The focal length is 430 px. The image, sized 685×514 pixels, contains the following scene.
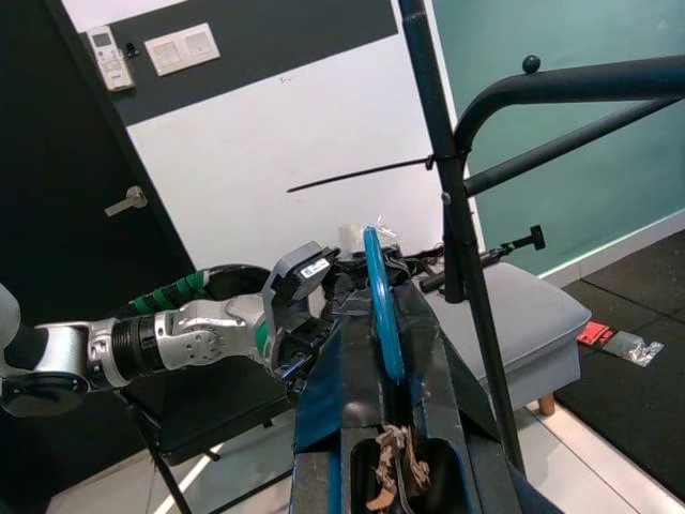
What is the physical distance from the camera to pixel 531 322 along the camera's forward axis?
2.914ft

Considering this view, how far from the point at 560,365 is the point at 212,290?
75.0 cm

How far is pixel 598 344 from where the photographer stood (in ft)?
3.710

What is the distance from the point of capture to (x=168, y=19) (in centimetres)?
102.2

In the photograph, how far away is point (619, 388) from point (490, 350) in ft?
2.699

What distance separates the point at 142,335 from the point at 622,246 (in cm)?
146.3

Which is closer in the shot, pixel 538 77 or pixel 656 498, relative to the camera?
pixel 538 77

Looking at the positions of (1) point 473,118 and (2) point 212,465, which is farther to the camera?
(2) point 212,465

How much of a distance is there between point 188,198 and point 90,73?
368mm

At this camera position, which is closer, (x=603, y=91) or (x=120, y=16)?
(x=603, y=91)

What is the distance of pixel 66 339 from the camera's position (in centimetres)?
38.6

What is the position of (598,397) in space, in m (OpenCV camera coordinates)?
(0.603, 0.340, 1.003)

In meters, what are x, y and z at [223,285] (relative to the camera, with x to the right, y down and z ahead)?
(-0.236, 0.063, 0.841)

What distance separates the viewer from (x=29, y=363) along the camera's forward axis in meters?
0.360

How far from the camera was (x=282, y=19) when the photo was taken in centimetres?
106.5

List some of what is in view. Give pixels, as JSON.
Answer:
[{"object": "hanger", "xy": [379, 310]}]

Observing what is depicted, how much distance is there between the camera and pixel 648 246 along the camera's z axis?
139.2 centimetres

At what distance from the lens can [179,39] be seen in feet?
3.402
